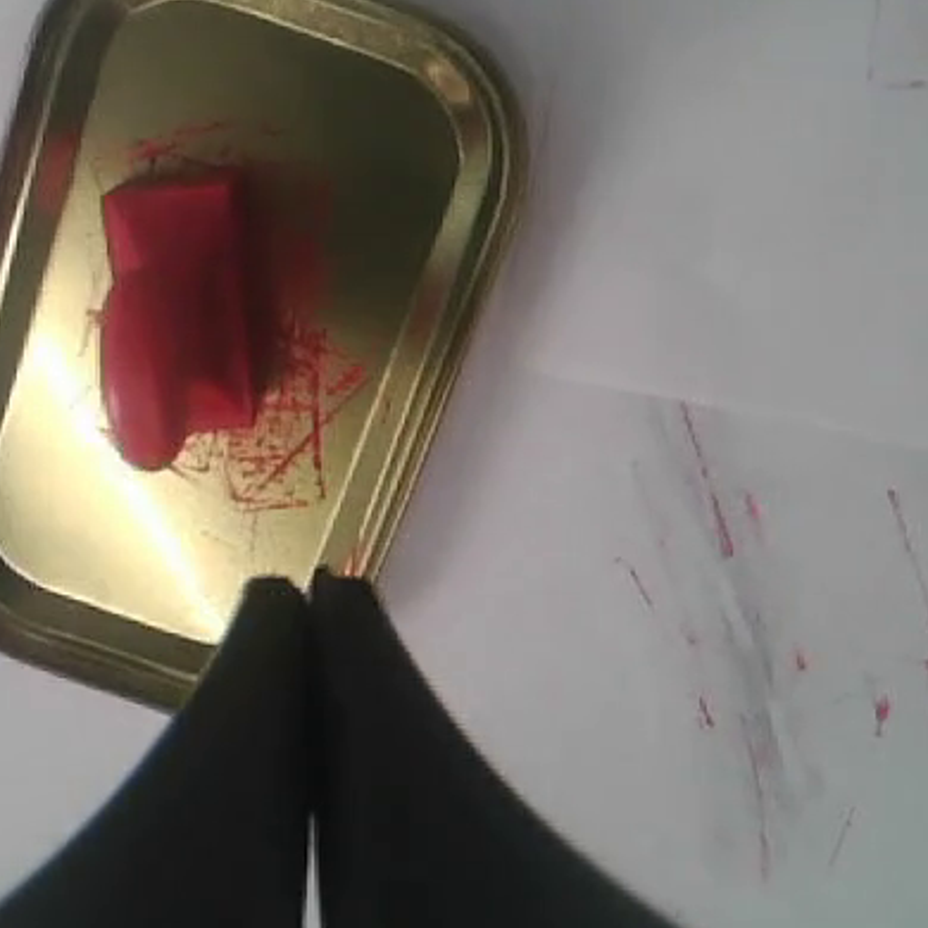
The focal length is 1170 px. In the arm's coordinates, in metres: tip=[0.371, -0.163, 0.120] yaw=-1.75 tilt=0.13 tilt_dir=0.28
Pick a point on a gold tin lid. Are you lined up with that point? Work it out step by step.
Gold tin lid: pixel (186, 48)
Spot straight below the gripper: (332, 401)
Gap right in the image ≈ -0.025 m
Gap up in the image ≈ 0.061 m
Image right, in the arm's axes = (cos(yaw), sin(yaw)) = (cos(-1.75), sin(-1.75)) = (-0.178, -0.984)
Image up, in the arm's axes = (-sin(yaw), cos(yaw)) = (0.984, -0.178)
Move = gap right · image right + gap up · image up = -0.025 · (-0.178, -0.984) + 0.061 · (0.984, -0.178) = (0.064, 0.014) m
Goal = tip + move = (0.371, -0.163) + (0.064, 0.014) = (0.435, -0.149) m
Length of the move = √(0.064² + 0.014²) = 0.066 m
Lined up (within 0.02 m)? 0.066 ≥ 0.02, so no
